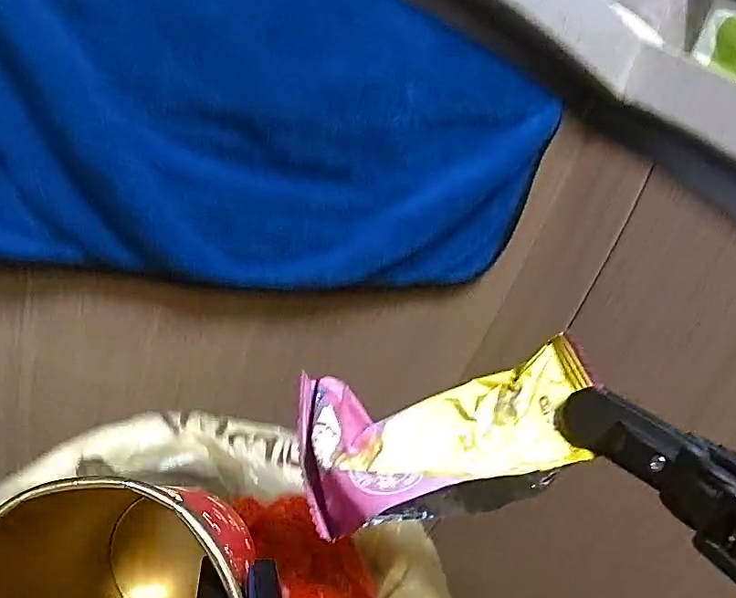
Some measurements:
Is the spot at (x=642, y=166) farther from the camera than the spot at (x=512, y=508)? No
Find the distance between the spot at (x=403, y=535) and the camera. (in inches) 11 inches
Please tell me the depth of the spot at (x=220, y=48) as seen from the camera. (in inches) 9 inches
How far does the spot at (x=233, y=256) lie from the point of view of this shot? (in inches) 11 inches
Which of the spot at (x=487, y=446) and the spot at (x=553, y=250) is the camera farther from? The spot at (x=553, y=250)
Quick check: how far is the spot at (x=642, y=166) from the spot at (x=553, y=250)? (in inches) 4 inches
